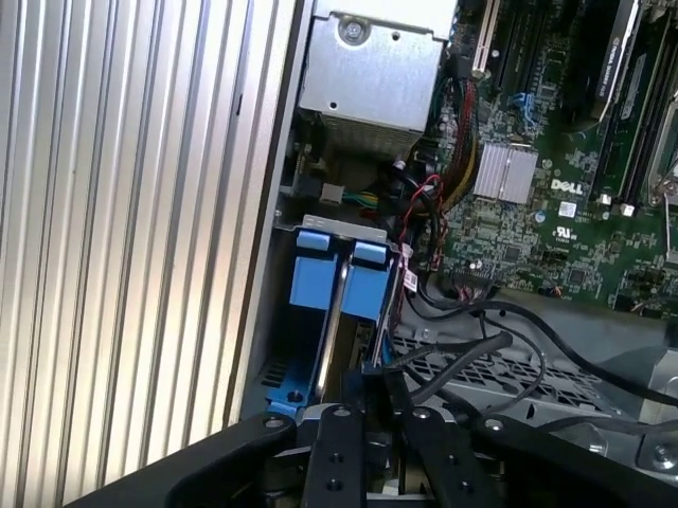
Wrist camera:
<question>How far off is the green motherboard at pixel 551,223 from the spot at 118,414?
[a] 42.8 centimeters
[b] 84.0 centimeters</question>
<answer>[a] 42.8 centimeters</answer>
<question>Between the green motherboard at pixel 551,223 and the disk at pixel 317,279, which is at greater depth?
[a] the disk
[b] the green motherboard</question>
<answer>[b] the green motherboard</answer>
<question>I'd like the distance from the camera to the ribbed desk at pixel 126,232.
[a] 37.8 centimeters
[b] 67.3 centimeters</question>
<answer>[a] 37.8 centimeters</answer>
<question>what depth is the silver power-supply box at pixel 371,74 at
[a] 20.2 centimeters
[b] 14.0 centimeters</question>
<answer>[a] 20.2 centimeters</answer>
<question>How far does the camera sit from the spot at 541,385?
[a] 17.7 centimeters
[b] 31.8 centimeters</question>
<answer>[b] 31.8 centimeters</answer>
